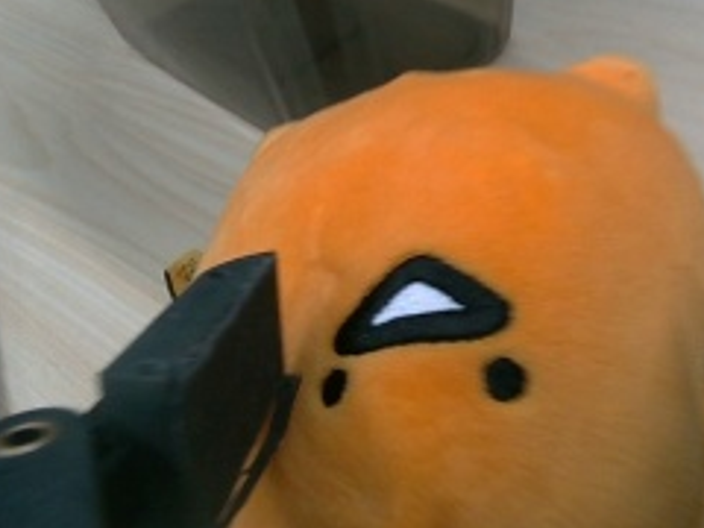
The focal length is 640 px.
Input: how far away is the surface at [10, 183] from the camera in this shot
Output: 31.2 centimetres.
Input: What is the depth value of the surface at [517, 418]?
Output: 8.7 centimetres.
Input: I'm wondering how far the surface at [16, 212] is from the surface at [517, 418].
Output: 27.3 centimetres.
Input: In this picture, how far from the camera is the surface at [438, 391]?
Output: 9.0 centimetres.
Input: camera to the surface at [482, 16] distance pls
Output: 27.4 centimetres.
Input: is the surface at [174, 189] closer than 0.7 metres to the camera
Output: Yes.
